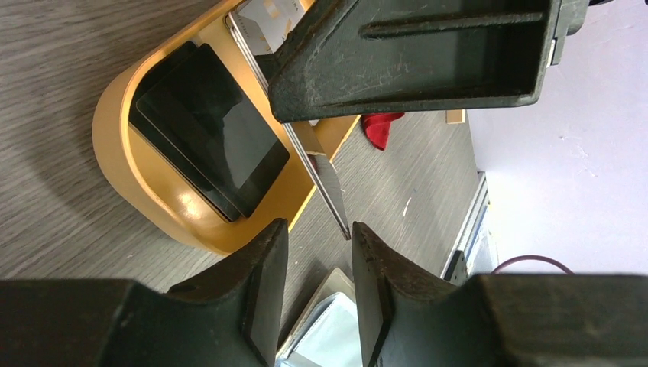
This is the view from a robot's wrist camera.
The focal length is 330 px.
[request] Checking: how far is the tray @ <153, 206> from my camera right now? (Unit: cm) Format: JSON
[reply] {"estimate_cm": 12.8}
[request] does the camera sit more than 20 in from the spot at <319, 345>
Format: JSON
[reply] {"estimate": false}
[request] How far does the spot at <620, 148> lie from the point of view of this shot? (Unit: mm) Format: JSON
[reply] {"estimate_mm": 511}
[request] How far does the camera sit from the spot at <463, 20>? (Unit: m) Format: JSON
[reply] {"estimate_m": 0.093}
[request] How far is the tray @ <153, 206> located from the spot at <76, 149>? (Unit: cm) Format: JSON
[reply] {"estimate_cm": 4.5}
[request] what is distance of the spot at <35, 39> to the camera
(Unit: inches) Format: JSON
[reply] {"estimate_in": 5.0}
